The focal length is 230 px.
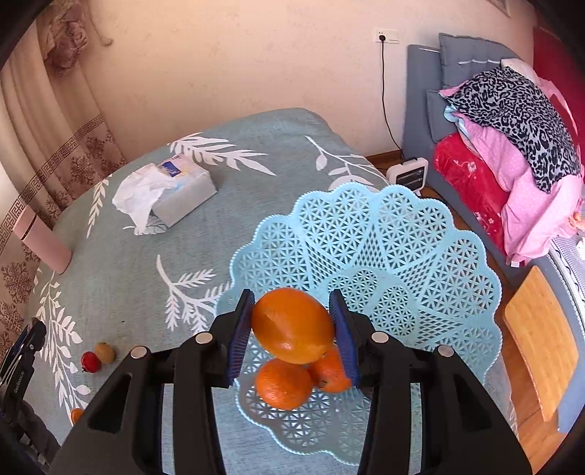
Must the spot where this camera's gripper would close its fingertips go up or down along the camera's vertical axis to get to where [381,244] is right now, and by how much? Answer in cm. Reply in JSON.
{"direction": "up", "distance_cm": 3.2}

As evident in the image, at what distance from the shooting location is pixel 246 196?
30.4 centimetres

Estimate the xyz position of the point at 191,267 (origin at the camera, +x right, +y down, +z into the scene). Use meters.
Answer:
(-0.116, 0.033, 0.248)

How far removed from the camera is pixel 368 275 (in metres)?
0.200

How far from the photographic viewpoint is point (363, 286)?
194 millimetres

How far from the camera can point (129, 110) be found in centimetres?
76.2

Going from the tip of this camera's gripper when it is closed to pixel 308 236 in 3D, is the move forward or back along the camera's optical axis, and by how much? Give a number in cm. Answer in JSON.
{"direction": "forward", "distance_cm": 8.0}

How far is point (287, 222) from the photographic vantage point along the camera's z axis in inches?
7.93

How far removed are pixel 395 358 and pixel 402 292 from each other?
0.137 meters

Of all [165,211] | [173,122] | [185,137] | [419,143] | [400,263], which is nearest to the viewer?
[400,263]

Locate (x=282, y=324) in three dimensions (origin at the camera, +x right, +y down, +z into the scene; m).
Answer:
(-0.004, 0.041, 0.104)

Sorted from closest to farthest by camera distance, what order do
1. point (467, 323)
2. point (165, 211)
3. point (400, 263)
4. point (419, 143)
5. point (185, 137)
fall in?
1. point (467, 323)
2. point (400, 263)
3. point (165, 211)
4. point (185, 137)
5. point (419, 143)

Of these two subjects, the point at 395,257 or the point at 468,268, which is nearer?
the point at 468,268

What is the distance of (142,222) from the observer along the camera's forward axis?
10.36 inches

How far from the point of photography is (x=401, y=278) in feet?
0.620

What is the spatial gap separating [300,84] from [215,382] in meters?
1.227

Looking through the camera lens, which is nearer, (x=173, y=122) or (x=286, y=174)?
(x=286, y=174)

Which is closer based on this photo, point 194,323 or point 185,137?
point 194,323

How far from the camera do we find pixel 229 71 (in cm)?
81.2

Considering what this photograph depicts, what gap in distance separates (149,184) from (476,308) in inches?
15.26

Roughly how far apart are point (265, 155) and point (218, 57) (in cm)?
83.8

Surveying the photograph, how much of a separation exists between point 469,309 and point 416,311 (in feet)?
0.167

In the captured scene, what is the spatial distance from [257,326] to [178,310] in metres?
0.152

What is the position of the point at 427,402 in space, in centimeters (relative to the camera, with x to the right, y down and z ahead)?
(4.6, 5.4, 4.9)

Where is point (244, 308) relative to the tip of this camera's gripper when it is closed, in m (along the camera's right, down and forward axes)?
(-0.023, -0.004, -0.027)

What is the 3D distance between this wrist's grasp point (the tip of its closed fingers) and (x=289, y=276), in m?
0.077

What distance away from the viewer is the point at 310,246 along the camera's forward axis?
21.1cm
